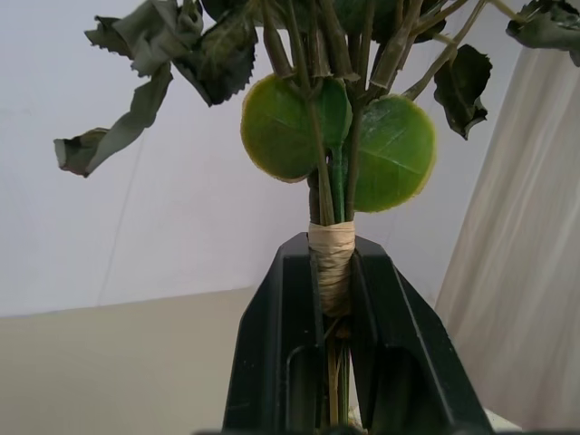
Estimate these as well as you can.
### How far does the camera sit from the surface at [253, 313]? Report lengths in cm.
6.8

### At what distance from the camera does the surface at [398, 124] appear? Report lengths in cm.
8.4

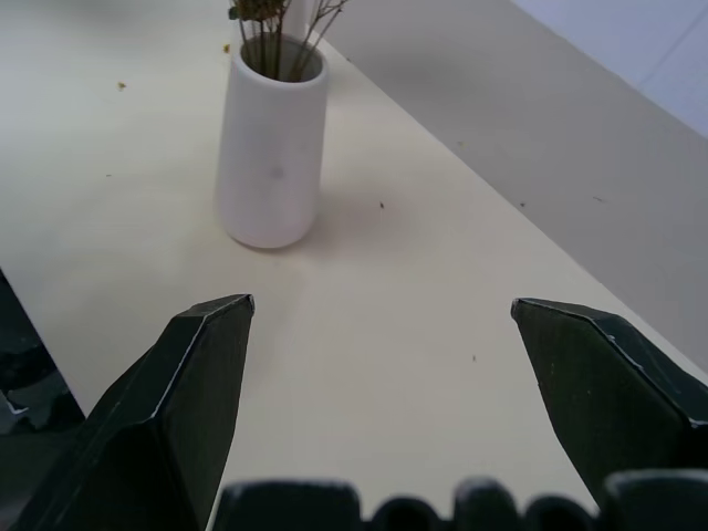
### How far does the camera sit from the surface at [678, 94]? Report lengths in cm.
61.7

### At what distance from the camera does the surface at [654, 112] appear? Report lengths in cm.
62.5

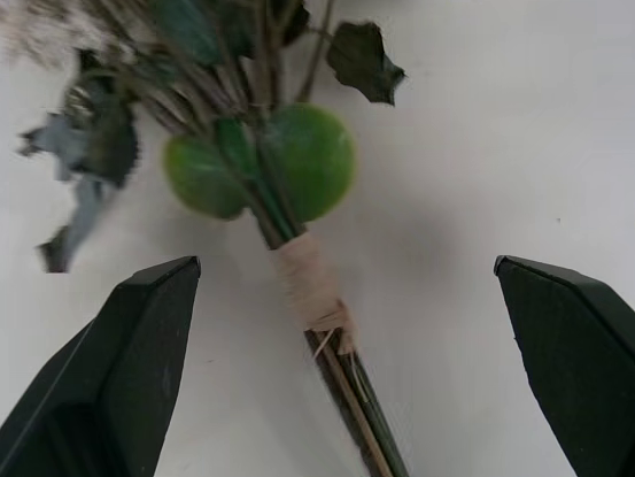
### How far does the camera sit from the surface at [317, 455]? Report lengths in cm.
14.2

### At what distance from the camera does the surface at [140, 448] appear? Report lengths in cm.
6.9

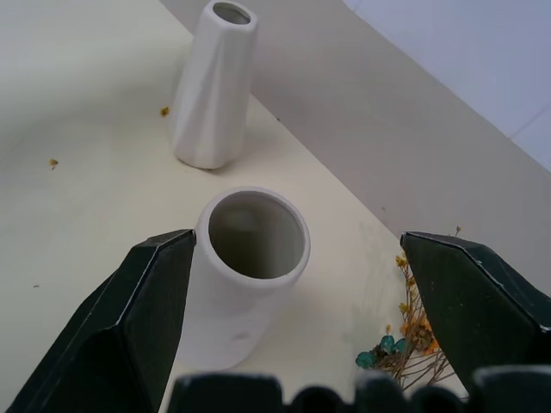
### How far does the camera sit from the surface at [355, 298]? Report lengths in cm.
32.4

### At what distance from the camera does the surface at [231, 309] appear? Report lengths in cm.
16.5

